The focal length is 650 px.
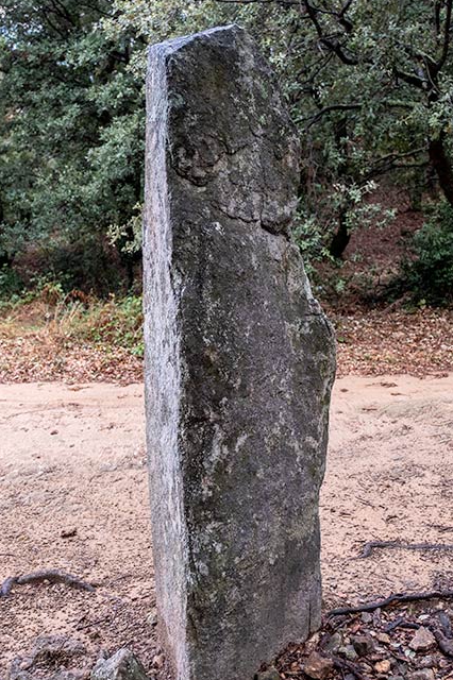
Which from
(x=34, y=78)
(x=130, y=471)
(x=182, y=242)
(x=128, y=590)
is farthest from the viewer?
(x=34, y=78)

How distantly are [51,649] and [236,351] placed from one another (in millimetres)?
1468

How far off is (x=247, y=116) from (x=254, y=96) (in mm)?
89

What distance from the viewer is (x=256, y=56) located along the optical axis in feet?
7.29

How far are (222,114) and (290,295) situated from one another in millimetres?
666

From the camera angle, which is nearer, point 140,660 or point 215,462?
point 215,462

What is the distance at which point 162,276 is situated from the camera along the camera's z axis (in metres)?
2.17

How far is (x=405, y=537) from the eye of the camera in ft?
11.8

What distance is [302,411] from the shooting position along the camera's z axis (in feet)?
7.78

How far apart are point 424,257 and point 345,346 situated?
2.77 m

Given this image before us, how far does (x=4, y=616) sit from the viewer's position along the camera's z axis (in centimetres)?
298

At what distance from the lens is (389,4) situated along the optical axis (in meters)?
7.74

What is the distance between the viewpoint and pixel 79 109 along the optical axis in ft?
36.1

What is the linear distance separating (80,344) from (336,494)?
5.21 m

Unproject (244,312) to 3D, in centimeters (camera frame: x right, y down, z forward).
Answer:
(6, -9, 215)

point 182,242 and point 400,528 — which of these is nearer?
point 182,242

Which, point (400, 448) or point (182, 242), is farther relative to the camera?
point (400, 448)

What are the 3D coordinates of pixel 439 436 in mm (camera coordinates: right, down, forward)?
(1623, 731, 5040)

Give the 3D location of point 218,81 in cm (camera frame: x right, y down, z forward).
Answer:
(-3, -85, 212)

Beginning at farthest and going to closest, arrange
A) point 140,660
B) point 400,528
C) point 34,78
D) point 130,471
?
point 34,78
point 130,471
point 400,528
point 140,660

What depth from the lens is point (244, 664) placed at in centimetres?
225

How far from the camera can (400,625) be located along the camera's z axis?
2.67 metres

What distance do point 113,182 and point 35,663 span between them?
356 inches
